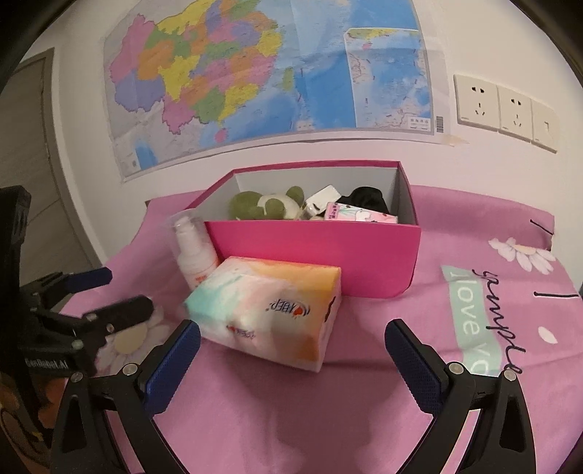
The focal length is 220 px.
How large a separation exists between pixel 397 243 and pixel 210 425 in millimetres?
221

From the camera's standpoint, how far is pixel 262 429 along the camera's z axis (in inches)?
5.30

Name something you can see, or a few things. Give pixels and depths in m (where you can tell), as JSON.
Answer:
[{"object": "green plush frog", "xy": [262, 204], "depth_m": 0.330}, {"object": "wall map", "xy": [262, 73], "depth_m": 0.301}, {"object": "open pink box", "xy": [313, 252], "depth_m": 0.209}, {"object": "pink packet", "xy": [361, 217]}, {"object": "pastel tissue pack", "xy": [270, 310], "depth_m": 0.164}, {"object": "white lotion bottle", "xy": [193, 252], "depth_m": 0.211}]

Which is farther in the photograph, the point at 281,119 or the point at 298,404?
the point at 281,119

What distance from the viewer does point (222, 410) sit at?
149 millimetres

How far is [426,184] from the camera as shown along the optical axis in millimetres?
324

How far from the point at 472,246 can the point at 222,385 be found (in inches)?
14.61

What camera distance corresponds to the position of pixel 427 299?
0.208 meters

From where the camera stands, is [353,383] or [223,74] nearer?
[353,383]

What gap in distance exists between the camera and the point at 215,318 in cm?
17.1

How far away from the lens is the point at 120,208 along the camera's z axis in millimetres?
710

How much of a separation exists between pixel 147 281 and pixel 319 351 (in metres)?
0.309

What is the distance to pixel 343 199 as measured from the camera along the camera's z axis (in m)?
0.307

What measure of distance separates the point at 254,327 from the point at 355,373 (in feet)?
0.304

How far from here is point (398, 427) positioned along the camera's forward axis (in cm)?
11.6

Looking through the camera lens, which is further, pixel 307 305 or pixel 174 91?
pixel 174 91

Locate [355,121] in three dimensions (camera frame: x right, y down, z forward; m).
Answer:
(0.103, -0.222, 0.312)

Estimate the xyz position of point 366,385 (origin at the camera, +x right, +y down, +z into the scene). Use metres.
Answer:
(0.059, 0.104, 0.153)
